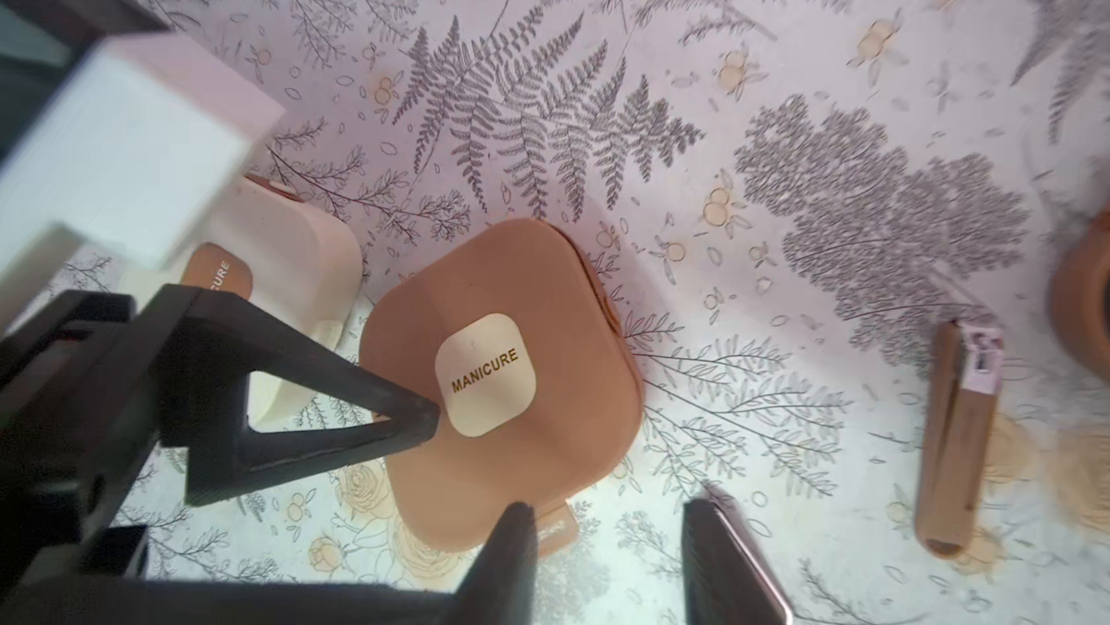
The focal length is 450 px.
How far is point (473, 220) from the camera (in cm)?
22.5
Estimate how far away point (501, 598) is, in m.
0.070
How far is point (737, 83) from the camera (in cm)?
21.0
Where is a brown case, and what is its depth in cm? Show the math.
Pixel: (522, 273)
Edge pixels: (465, 243), (548, 551)
Span in pixels = √((548 − 465)² + (551 − 243)²) = 319 px
Physical span ≈ 13.8 cm
Distance from the camera = focal length × physical span ÷ span in pixels = 450 × 13.8 ÷ 319 = 19.5 cm
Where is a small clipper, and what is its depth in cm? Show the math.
Pixel: (968, 347)
Edge pixels: (944, 558), (971, 325)
Span in pixels = √((971 − 944)² + (558 − 325)²) = 235 px
Physical span ≈ 8.8 cm
Distance from the camera = focal length × physical span ÷ span in pixels = 450 × 8.8 ÷ 235 = 16.9 cm
